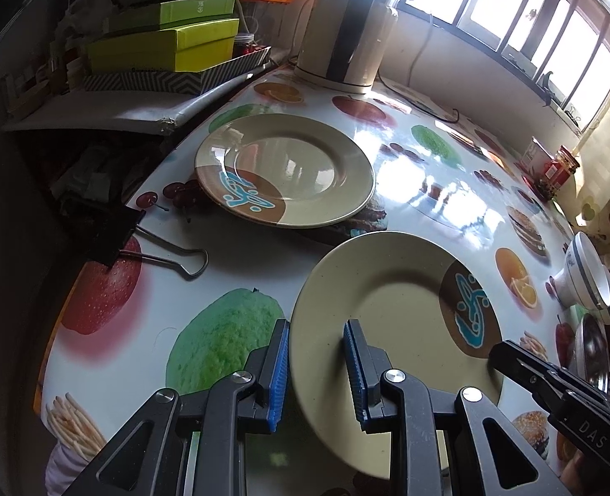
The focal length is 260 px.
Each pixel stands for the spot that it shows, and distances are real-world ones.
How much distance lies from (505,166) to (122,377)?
641 mm

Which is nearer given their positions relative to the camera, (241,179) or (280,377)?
(280,377)

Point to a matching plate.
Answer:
(291, 165)

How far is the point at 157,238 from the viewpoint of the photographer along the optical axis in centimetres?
15.6

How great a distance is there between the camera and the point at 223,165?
18.8cm

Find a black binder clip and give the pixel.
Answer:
[116, 237]

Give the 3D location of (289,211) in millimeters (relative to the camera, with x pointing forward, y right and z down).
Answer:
(172, -10, -25)

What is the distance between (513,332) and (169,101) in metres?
0.472

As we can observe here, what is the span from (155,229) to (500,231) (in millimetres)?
351

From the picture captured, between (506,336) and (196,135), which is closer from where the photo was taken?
(506,336)

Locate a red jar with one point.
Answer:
[563,165]

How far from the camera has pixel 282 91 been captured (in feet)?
1.036

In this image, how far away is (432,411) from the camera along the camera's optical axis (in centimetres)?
5.6

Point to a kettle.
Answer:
[345, 31]

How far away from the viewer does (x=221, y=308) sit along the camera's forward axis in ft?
0.460

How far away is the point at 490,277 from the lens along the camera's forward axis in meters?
0.197

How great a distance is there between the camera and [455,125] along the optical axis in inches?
16.82

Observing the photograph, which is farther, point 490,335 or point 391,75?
point 391,75

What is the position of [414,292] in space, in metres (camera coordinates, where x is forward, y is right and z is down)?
(0.149, 0.068, 0.028)

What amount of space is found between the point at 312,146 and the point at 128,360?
0.735ft

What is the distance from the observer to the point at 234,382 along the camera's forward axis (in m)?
0.074

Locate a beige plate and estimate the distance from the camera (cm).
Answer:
(391,315), 13.8 cm
